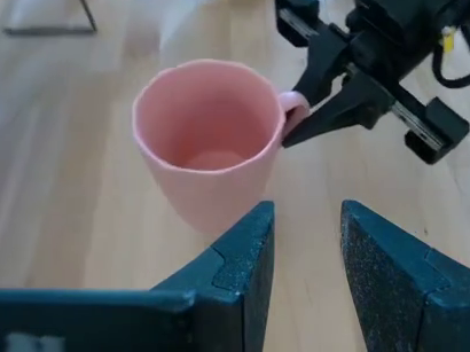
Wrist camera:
If the pink mug tows the pink handle behind it, which way is the pair heading in the image, right or left?
1) left
2) right
Answer: 1
Placing cropped thumbnails of the pink mug and the pink handle side by side in their original left-to-right order, which would be at the right end, the pink handle or the pink mug?
1) the pink handle
2) the pink mug
Answer: 1
